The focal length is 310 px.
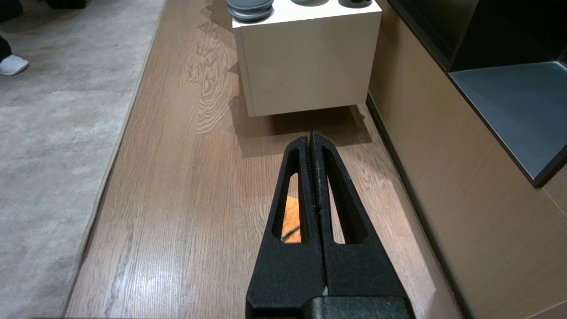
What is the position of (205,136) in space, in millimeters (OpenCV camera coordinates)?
(-280, -85, 1098)

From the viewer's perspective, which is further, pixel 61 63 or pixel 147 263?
pixel 61 63

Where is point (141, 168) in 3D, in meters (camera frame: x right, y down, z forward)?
(-0.470, 0.029, 1.010)

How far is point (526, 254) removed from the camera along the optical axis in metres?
0.485

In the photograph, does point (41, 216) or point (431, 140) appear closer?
point (431, 140)

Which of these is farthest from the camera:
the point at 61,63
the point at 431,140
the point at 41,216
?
the point at 61,63

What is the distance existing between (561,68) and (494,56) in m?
0.141

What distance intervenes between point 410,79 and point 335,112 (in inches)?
14.82

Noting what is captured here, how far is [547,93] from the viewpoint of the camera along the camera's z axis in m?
0.574

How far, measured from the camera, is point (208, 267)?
78.4cm

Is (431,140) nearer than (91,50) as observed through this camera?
Yes

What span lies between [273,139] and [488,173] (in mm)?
665

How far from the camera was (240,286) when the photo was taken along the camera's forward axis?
0.751 metres

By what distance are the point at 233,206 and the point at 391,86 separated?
58.5 centimetres

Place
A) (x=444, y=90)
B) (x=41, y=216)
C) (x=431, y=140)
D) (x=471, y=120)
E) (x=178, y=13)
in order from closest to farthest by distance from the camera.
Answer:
(x=471, y=120) < (x=444, y=90) < (x=431, y=140) < (x=41, y=216) < (x=178, y=13)

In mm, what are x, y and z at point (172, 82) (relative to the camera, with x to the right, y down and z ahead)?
(-480, -329, 1316)

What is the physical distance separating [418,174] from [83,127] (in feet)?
3.823

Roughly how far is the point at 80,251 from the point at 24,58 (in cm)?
123.7

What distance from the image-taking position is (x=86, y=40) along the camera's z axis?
158.6cm

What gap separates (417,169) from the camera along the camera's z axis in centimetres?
83.0

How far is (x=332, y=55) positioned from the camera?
862mm

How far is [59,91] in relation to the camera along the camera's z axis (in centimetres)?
130.2

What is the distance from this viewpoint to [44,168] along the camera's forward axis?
102.2 cm
